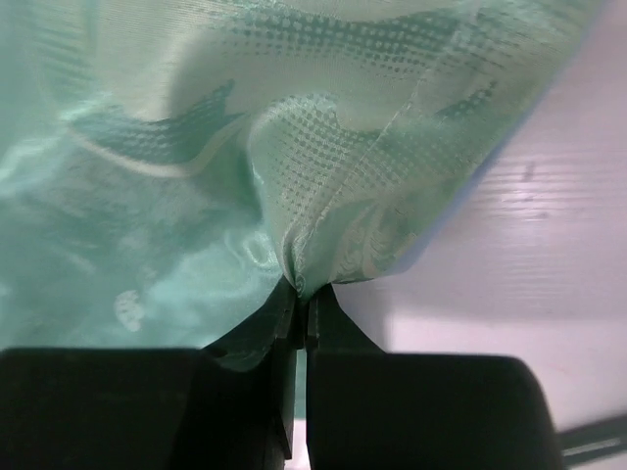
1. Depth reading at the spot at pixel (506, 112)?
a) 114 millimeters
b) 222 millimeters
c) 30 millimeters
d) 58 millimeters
a
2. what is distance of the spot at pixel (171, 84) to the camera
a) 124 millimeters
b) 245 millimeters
a
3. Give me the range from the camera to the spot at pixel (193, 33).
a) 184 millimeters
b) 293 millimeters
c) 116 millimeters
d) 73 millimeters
c
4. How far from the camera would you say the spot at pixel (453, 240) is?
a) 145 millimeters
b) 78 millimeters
a
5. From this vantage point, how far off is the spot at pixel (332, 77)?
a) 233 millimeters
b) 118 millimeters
b
